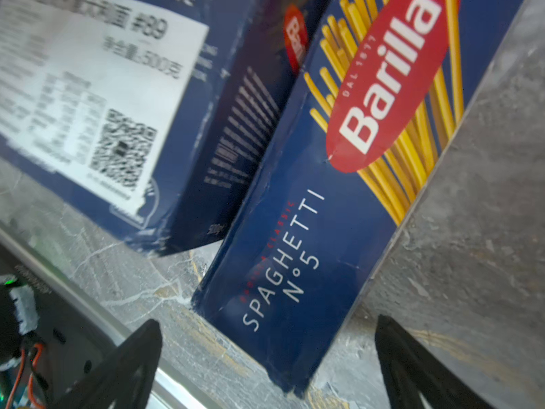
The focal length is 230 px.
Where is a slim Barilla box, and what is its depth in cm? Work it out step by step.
Location: (398, 58)
Opposite edges: (275, 132), (414, 201)
Size in the image = sqrt((414 - 275)^2 + (201 - 132)^2) = 155 px
Physical size: about 6.5 cm
Distance = focal length * physical size / size in the image = 230 * 6.5 / 155 = 9.6 cm
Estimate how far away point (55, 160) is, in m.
0.089
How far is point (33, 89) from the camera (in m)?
0.093
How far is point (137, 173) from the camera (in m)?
0.080
